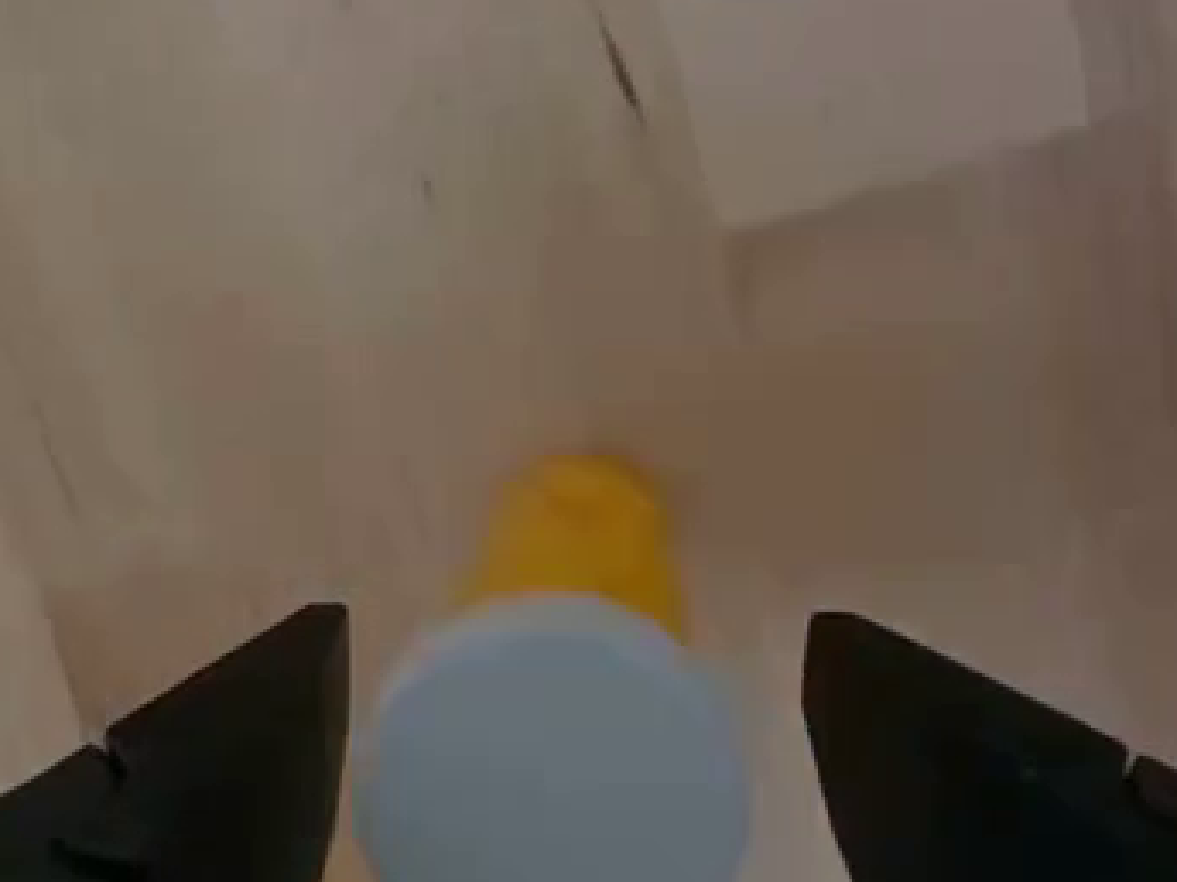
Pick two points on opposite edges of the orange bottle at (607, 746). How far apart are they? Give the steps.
Real size ~ 2.7 cm
Opposite edges: (427, 636), (748, 833)
Size in pixels = sqrt((748 - 427)**2 + (833 - 636)**2) = 377 px
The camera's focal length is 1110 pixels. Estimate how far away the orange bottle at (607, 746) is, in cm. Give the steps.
Depth = focal length * real size / size in pixels = 1110 * 2.7 / 377 = 7.9 cm
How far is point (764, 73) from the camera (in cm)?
11.9
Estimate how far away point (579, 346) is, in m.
0.128
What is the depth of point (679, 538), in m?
0.132
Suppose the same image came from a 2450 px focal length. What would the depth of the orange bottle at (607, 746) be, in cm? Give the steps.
Depth = focal length * real size / size in pixels = 2450 * 2.7 / 377 = 17.5 cm
